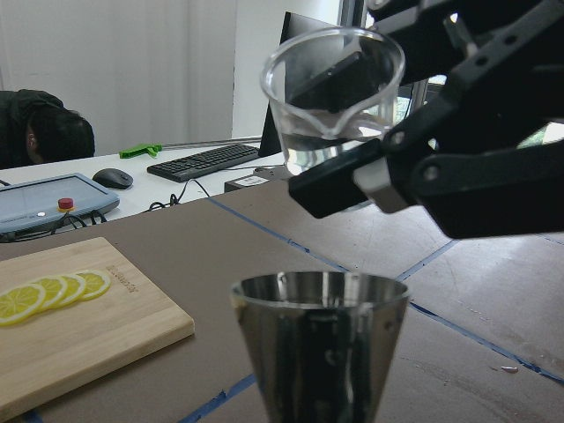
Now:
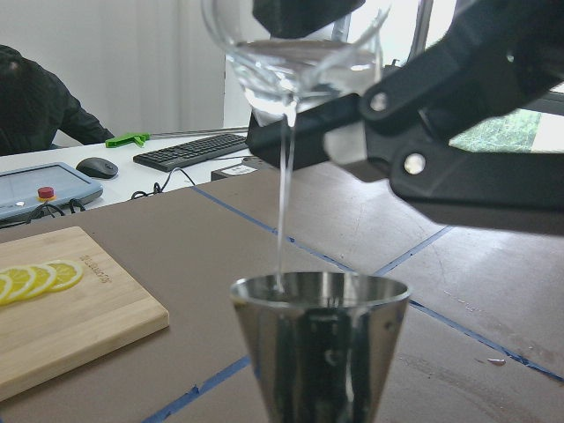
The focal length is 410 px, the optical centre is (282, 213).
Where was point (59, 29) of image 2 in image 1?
[72, 42]
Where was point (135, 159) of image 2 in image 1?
[149, 169]
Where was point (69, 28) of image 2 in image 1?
[81, 41]
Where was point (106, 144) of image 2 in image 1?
[119, 154]
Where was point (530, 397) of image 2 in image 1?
[543, 403]
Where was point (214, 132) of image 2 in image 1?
[224, 143]
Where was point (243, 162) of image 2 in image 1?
[255, 173]
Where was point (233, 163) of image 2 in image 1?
[246, 174]
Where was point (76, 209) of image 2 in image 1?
[96, 219]
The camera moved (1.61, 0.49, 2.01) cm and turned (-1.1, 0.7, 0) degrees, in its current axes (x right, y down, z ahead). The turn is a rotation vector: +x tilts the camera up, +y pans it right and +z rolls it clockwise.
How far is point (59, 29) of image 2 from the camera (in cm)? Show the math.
Same point in image 1: (72, 42)
Lens distortion: small
With the camera's turn undone = (72, 42) rotated by (1.1, -0.7, 0) degrees = (64, 32)
Shift in x = 64 - 59 = 5 px, too small to triangulate
Depth ≈ 222.2 cm
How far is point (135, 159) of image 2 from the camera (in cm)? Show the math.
Same point in image 1: (149, 169)
Lens distortion: small
With the camera's turn undone = (149, 169) rotated by (1.1, -0.7, 0) degrees = (143, 161)
Shift in x = 143 - 135 = 8 px, too small to triangulate
Depth ≈ 118.2 cm
